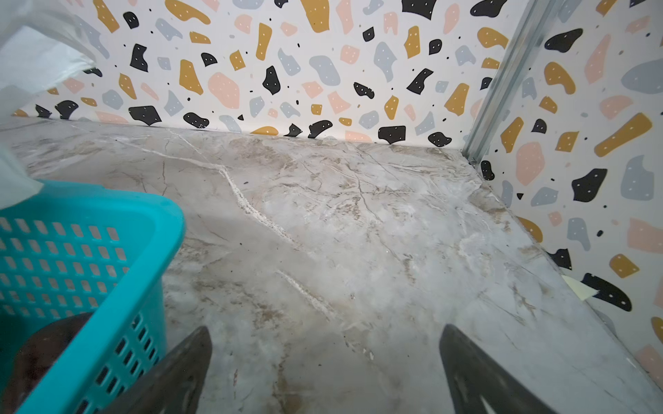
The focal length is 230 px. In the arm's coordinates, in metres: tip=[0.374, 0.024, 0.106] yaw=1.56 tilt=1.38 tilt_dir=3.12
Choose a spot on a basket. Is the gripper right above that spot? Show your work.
Basket: pixel (90, 242)
Where the gripper would land: (314, 408)
Error right in the picture ≈ -0.137 m
Error up in the picture ≈ 0.053 m
Picture right, in the arm's axes = (cos(yaw), sin(yaw)) = (cos(1.56), sin(1.56)) = (0.011, 1.000)
Picture up, in the arm's axes = (-sin(yaw), cos(yaw)) = (-1.000, 0.011)
Move = error right × picture right + error up × picture up = -0.137 × (0.011, 1.000) + 0.053 × (-1.000, 0.011) = (-0.055, -0.136) m
Target = tip + move = (0.374, 0.024) + (-0.055, -0.136) = (0.319, -0.112) m
Length of the move = √((-0.055)² + (-0.136)²) = 0.147 m
Lined up (within 0.02 m)? 0.147 ≥ 0.02, so no
